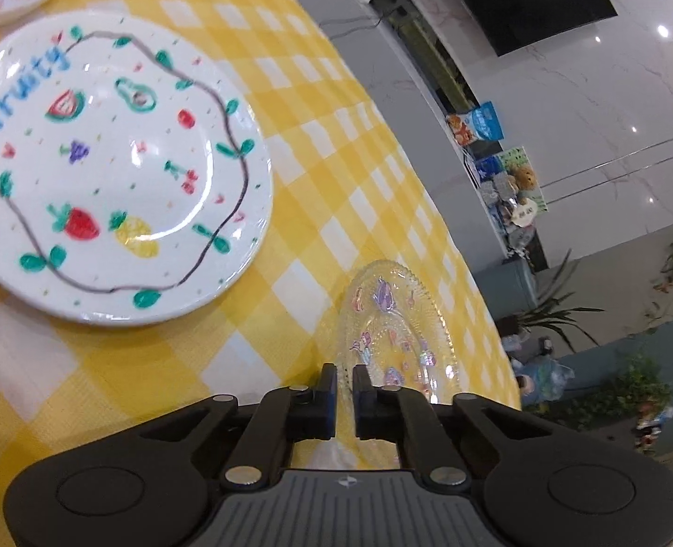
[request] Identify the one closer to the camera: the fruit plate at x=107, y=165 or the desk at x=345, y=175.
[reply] The fruit plate
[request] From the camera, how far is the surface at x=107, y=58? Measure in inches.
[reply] 4.2 inches
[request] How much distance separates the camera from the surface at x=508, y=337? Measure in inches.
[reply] 76.3 inches
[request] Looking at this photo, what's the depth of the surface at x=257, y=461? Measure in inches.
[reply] 2.5 inches
